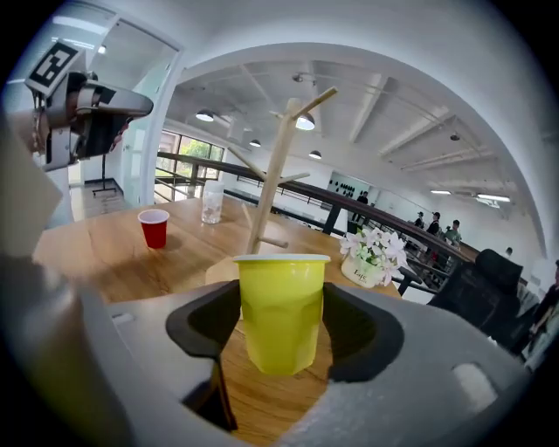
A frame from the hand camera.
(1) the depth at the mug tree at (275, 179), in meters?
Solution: 0.182 m
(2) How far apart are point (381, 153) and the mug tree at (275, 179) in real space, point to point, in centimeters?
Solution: 669.1 cm
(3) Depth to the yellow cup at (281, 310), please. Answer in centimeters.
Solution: 7.4 cm
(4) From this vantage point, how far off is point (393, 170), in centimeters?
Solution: 479.6 cm
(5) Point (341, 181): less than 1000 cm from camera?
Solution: Yes
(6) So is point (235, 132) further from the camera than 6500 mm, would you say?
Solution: No
